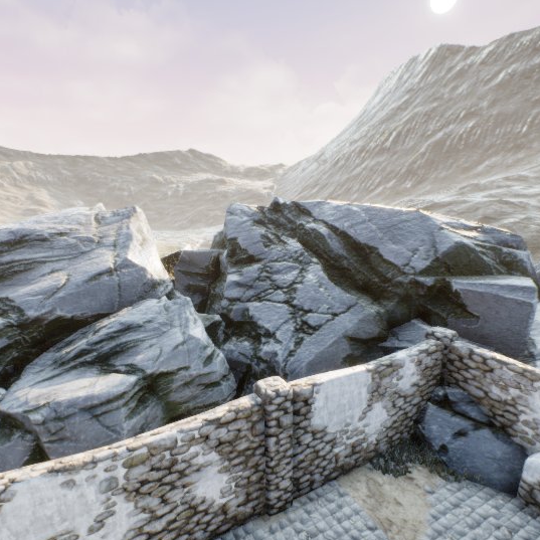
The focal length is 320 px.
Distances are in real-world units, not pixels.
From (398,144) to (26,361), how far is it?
87243 mm

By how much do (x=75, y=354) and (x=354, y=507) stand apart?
31.7 feet

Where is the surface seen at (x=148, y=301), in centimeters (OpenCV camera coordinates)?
(-517, 135, 1330)

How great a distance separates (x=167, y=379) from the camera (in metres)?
9.70

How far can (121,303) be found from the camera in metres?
13.5

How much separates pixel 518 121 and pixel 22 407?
278 ft

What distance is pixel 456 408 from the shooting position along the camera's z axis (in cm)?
940

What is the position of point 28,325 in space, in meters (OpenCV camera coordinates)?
(-9.17, 2.12, 11.65)

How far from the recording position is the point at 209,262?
1745cm

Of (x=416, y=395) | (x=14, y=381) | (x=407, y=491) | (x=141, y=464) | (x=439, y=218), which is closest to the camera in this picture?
(x=141, y=464)

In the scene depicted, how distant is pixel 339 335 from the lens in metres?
10.7

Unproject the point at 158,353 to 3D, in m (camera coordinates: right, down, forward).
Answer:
(-3.58, 2.69, 9.97)

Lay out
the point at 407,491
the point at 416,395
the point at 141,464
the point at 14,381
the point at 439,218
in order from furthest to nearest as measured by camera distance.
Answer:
the point at 439,218
the point at 14,381
the point at 416,395
the point at 407,491
the point at 141,464

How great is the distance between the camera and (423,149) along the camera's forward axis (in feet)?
245

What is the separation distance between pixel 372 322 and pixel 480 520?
5828 millimetres

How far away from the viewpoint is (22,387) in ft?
32.6

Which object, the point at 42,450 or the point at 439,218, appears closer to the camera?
the point at 42,450

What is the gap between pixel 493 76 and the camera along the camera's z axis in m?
76.4

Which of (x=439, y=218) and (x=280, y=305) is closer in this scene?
(x=280, y=305)

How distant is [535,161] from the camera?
5602 cm

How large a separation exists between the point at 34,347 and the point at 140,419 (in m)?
6.74

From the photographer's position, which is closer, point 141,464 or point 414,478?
point 141,464

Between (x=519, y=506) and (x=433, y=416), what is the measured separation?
8.20 ft
